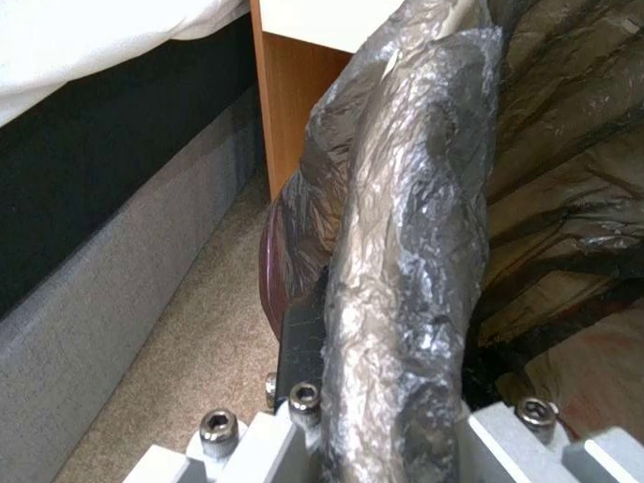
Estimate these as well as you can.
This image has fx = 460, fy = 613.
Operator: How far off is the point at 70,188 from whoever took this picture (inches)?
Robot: 15.1 inches.
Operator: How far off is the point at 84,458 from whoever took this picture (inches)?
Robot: 16.9 inches.
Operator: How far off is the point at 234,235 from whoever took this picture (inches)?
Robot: 23.3 inches.
